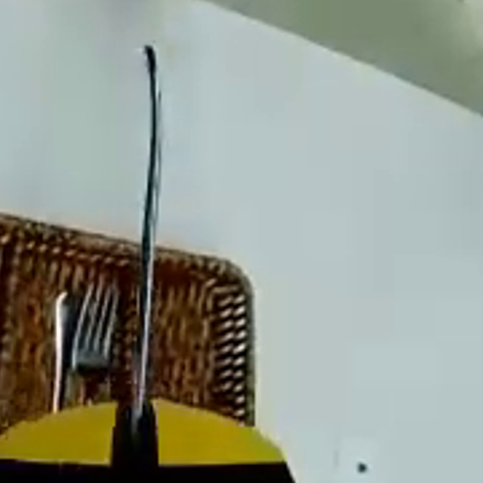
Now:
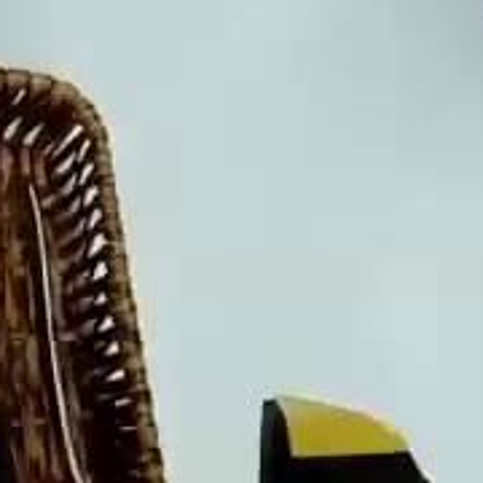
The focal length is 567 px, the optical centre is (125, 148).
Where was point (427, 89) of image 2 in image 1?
[462, 246]
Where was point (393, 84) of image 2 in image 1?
[434, 244]
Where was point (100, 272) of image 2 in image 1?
[238, 362]
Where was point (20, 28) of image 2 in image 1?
[201, 207]
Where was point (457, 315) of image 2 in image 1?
[442, 410]
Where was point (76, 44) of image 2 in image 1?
[232, 219]
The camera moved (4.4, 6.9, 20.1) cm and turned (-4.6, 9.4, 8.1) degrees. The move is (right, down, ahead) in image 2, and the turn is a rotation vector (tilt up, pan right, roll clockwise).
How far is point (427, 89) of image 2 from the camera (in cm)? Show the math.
Match in image 1: (462, 246)
Lens distortion: too large to triangulate
Estimated depth ≈ 45.0 cm
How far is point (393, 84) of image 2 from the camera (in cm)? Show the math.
Match in image 1: (434, 244)
Lens distortion: too large to triangulate
Estimated depth ≈ 42.1 cm
